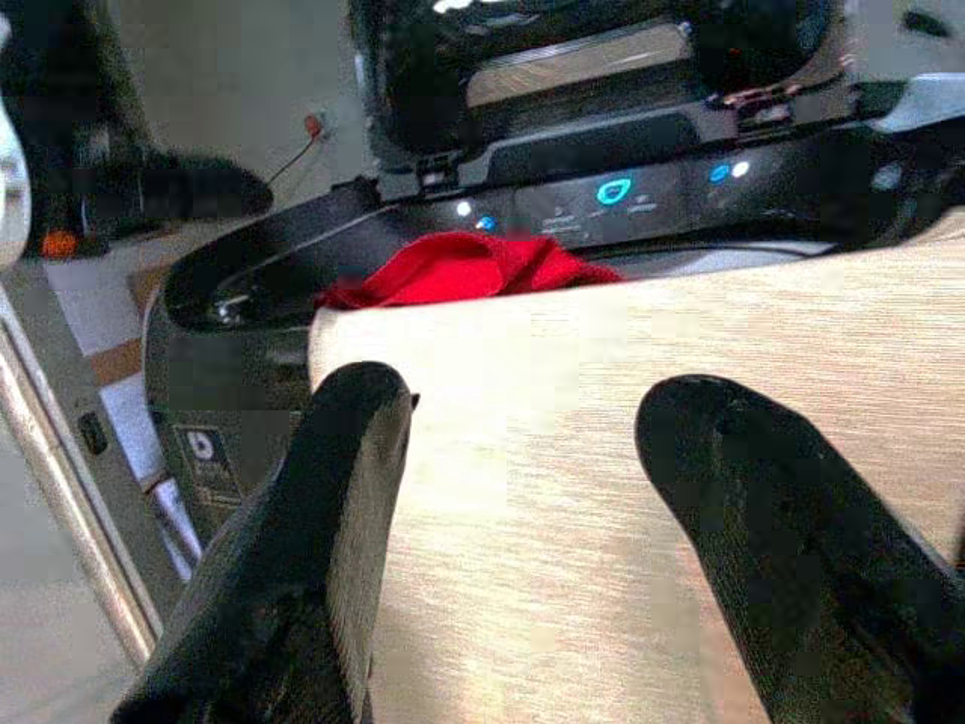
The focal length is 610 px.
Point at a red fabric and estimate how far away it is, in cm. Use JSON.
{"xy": [454, 264], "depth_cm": 31.8}
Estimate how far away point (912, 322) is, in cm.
23.0
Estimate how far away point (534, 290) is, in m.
0.297
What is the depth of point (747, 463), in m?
0.074
